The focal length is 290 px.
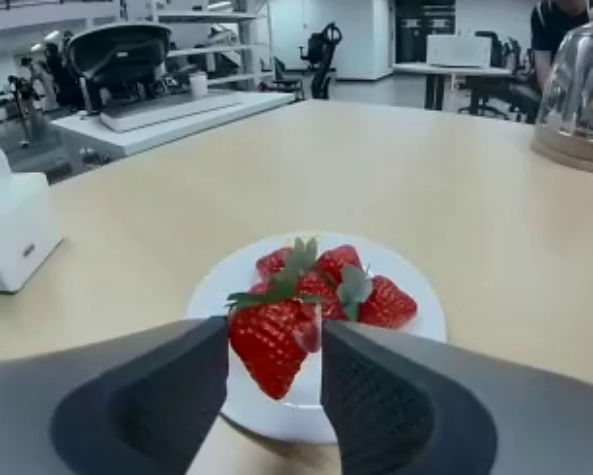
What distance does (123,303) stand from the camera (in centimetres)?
19.5

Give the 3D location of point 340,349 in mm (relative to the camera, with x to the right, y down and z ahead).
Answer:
(15, 39, 102)

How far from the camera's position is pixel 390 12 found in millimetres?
4297

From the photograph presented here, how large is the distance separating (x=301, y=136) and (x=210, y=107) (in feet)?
1.23

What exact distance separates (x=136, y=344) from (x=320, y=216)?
0.22m

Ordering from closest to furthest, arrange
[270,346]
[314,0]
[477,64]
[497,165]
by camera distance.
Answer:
[270,346], [497,165], [477,64], [314,0]

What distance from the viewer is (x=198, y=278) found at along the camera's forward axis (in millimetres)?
218

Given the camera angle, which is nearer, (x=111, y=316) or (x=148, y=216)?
(x=111, y=316)

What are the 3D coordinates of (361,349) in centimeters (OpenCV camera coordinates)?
(2.0, 3.5, 9.0)

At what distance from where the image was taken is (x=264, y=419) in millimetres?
126

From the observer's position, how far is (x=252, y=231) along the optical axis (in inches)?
10.50

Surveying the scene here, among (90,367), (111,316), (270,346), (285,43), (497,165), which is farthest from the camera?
(285,43)

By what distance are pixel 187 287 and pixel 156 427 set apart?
5.78 inches

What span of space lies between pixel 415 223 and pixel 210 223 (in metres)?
0.19

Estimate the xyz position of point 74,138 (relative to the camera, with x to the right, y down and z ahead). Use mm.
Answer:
(-703, -286, 743)

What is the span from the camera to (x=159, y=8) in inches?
89.34

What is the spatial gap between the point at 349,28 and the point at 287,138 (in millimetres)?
5416

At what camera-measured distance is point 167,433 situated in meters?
0.07

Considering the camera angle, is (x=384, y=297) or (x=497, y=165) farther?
(x=497, y=165)

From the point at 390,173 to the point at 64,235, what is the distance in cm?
38.5

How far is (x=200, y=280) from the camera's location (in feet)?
0.71

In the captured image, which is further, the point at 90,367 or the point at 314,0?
the point at 314,0

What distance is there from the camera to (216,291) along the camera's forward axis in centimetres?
19.1
